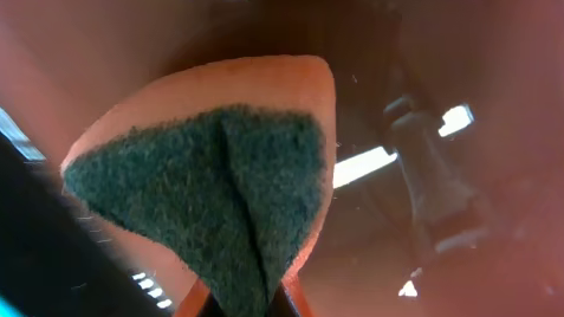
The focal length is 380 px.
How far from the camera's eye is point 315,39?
9.9cm

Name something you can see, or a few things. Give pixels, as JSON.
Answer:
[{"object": "sponge", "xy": [215, 170]}]

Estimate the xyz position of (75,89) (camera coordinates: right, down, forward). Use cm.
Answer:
(-6.1, -2.0, 10.7)

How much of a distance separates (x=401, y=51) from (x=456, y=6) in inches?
0.60

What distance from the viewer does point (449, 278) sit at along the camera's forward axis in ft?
0.465

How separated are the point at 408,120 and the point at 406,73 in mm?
14

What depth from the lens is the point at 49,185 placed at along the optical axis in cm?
12.1

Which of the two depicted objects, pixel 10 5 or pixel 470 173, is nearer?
pixel 10 5

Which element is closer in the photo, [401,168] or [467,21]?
[467,21]

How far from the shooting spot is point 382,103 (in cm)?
10.7

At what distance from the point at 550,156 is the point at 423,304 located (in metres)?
0.070

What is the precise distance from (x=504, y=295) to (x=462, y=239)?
0.109 feet

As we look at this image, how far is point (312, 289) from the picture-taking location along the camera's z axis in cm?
14.9

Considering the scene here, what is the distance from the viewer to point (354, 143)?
4.51 inches

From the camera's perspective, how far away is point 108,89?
0.106m

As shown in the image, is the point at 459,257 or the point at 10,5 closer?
the point at 10,5

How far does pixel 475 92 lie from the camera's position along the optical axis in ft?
0.344

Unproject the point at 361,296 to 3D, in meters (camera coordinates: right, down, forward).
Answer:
(0.030, 0.053, 0.150)
